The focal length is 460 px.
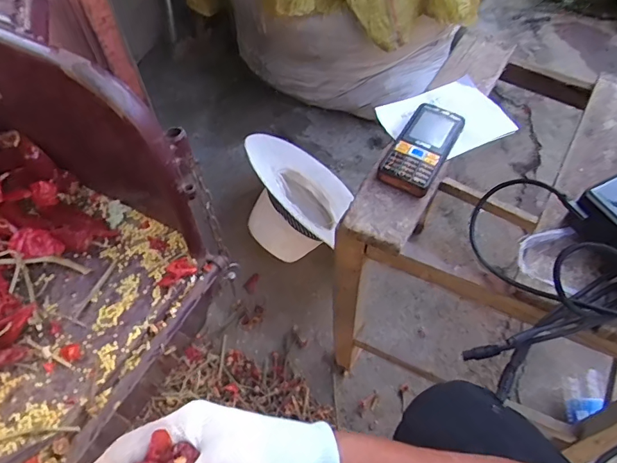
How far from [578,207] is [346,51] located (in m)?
0.678

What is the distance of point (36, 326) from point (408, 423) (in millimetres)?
363

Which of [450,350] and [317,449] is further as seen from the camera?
[450,350]

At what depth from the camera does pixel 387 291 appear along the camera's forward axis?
0.874 metres

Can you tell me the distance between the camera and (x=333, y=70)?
1.056 m

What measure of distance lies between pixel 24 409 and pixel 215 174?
0.750m

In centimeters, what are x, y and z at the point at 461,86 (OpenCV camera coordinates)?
(19.3, -18.3, 57.8)

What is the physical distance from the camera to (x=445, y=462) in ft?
0.943

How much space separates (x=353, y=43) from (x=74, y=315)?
0.748 meters

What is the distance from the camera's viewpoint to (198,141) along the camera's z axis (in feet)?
3.637

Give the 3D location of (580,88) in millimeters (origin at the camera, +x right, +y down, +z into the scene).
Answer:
(323, -170, 546)

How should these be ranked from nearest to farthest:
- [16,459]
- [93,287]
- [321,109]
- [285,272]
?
[16,459]
[93,287]
[285,272]
[321,109]

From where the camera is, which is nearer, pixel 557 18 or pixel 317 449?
pixel 317 449

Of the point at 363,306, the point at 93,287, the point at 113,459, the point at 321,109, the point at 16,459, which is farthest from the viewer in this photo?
the point at 321,109

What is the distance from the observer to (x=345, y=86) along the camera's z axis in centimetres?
109.5

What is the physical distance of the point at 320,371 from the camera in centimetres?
81.7

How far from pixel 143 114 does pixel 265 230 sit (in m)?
0.524

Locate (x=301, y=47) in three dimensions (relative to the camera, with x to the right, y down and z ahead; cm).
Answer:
(-1.6, -40.5, 100.8)

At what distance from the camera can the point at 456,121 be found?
51.6 cm

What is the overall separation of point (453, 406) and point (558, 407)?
1.644ft

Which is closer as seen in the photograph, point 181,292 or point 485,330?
point 181,292

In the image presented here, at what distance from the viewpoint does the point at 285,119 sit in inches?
46.72

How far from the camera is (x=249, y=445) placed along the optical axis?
0.261 meters
